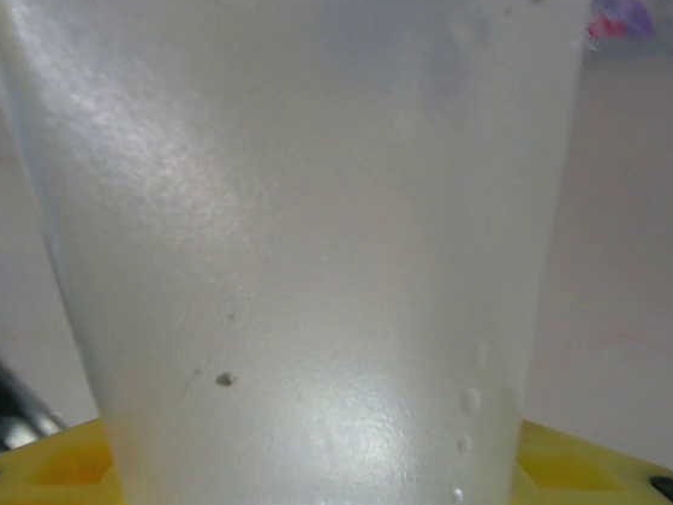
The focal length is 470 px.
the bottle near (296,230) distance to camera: 56 mm
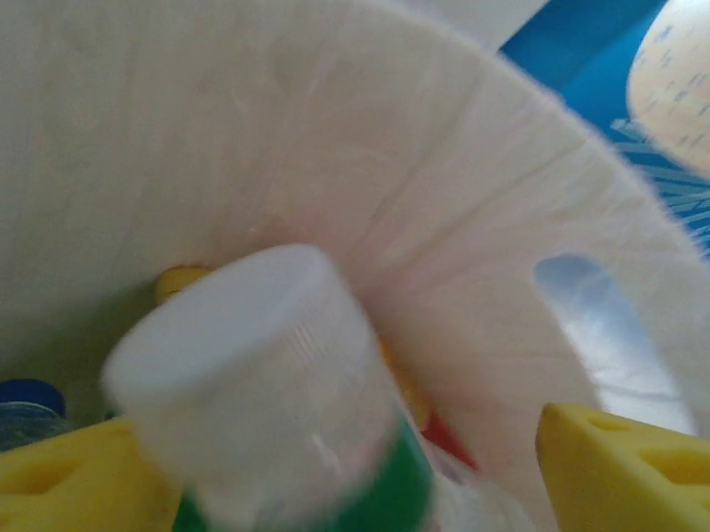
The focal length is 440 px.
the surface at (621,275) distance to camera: 153 mm
